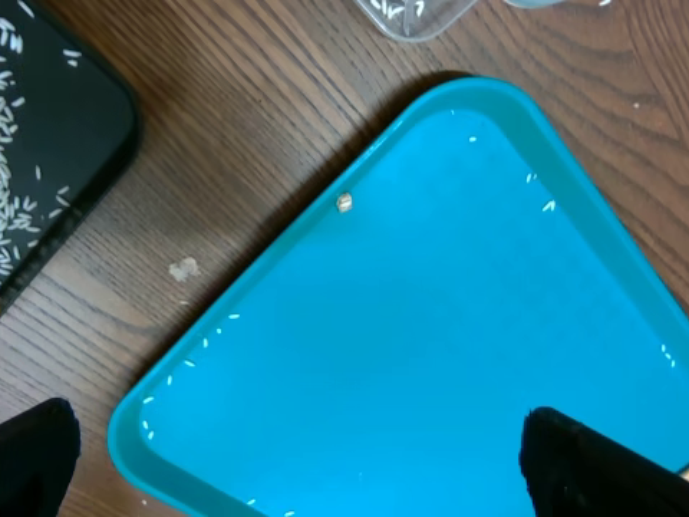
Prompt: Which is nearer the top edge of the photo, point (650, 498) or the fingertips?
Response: the fingertips

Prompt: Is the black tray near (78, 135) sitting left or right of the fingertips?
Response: left

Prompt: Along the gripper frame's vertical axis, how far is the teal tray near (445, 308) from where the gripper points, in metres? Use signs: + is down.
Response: 0.076

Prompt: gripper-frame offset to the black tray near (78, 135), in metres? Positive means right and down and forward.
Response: (-0.101, -0.030, 0.144)

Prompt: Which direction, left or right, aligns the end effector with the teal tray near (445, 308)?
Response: right

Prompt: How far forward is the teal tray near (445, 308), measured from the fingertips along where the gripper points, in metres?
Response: 0.167

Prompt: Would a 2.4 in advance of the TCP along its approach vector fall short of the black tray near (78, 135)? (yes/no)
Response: yes

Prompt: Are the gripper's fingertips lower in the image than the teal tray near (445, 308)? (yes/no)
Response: yes

